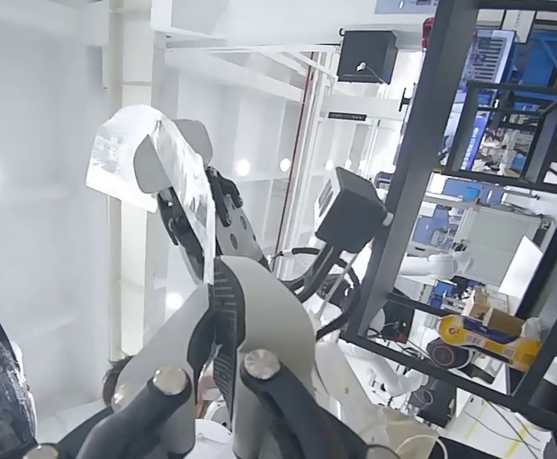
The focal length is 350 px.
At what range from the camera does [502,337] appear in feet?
2.285

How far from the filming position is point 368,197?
226 mm

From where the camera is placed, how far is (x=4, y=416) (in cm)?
36.3

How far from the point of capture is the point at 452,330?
0.720m

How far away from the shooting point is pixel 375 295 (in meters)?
0.811

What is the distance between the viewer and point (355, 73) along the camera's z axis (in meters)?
3.340

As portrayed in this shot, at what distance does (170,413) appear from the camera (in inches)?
2.88

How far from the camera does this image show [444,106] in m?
0.825

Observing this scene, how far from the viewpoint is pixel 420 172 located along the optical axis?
81.5cm
